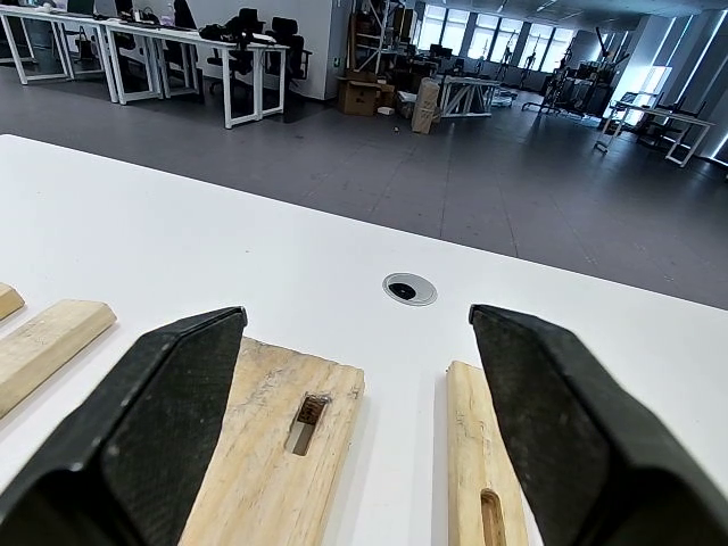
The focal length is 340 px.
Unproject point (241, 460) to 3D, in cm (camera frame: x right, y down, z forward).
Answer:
(-6.1, 8.5, 17.8)

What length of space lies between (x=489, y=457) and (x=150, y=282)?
1.022ft

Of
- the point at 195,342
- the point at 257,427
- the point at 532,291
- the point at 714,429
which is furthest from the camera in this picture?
the point at 532,291

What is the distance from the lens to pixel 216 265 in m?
0.354

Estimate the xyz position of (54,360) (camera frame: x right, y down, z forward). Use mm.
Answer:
(-200, 43, 225)

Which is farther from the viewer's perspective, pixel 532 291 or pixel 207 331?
pixel 532 291

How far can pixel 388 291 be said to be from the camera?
359 mm

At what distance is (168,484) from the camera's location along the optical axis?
0.213 feet

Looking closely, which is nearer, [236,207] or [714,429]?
[714,429]

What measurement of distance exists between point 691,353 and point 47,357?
0.553 meters

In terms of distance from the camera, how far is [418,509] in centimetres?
19.6

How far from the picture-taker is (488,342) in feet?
0.302

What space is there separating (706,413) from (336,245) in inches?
15.06

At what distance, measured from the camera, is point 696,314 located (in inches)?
16.28

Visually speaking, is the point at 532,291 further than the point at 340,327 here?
Yes

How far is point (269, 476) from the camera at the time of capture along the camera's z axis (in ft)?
0.570

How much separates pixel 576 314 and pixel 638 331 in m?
0.064

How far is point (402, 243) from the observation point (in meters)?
0.446

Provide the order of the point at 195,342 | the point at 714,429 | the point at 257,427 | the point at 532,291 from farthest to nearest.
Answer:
the point at 532,291, the point at 714,429, the point at 257,427, the point at 195,342

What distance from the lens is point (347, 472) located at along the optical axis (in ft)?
0.676

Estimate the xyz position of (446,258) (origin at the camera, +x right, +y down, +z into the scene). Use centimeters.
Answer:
(10.7, -4.5, 43.2)

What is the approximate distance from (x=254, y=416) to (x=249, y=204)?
0.350 metres

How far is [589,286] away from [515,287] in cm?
10.7
